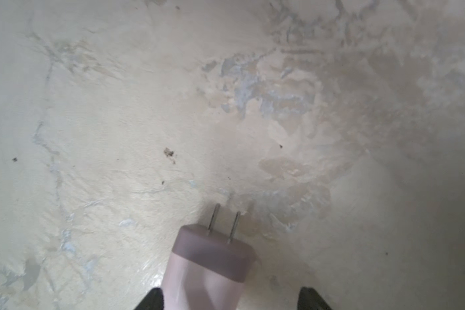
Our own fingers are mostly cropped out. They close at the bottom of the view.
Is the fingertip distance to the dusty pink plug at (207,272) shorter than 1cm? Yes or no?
No.
